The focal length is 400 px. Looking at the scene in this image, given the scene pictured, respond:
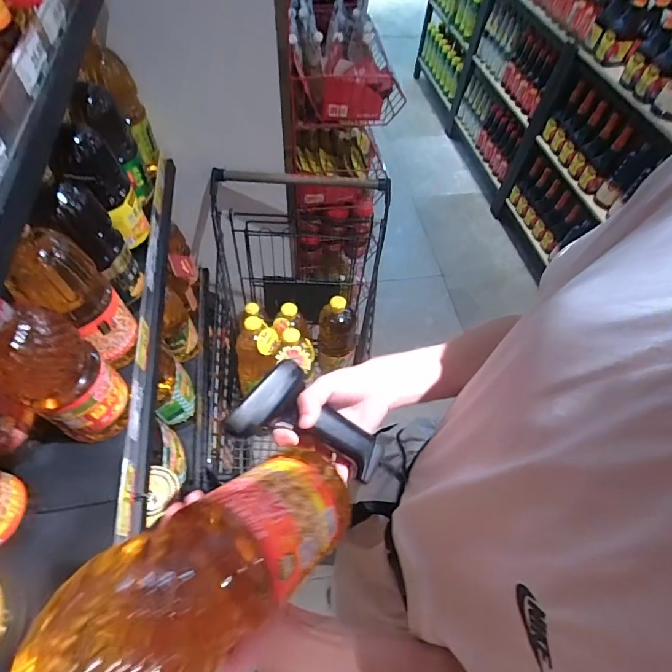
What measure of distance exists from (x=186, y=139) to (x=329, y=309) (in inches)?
28.31

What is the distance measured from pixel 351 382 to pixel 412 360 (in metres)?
0.083

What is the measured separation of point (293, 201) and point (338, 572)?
96.5cm

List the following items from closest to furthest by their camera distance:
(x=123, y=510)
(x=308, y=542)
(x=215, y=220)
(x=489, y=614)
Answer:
(x=489, y=614), (x=308, y=542), (x=123, y=510), (x=215, y=220)

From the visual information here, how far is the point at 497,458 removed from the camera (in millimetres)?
302

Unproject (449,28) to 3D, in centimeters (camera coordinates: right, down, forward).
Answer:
(59.9, -162.5, 213.1)

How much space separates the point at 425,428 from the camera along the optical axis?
0.563 meters

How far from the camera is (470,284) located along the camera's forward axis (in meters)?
1.861

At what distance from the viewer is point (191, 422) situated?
1011 millimetres

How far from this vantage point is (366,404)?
1.437 ft

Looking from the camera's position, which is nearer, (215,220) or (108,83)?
(108,83)

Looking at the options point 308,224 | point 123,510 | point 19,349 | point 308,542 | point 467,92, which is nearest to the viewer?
point 308,542

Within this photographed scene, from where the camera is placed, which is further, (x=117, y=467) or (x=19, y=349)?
(x=117, y=467)

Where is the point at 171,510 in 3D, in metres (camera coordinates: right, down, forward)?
(-0.137, 0.145, 0.334)

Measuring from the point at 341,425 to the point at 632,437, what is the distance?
0.261 m

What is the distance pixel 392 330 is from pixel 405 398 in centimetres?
134.7

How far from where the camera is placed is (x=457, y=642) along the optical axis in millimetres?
316

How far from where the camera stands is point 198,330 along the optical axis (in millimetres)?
1147

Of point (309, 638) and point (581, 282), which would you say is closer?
point (581, 282)

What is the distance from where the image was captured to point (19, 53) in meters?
0.415

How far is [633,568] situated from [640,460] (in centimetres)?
5.0

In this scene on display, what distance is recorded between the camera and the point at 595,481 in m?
0.216

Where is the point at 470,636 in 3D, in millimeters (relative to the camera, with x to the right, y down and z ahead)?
(100, 223, 300)
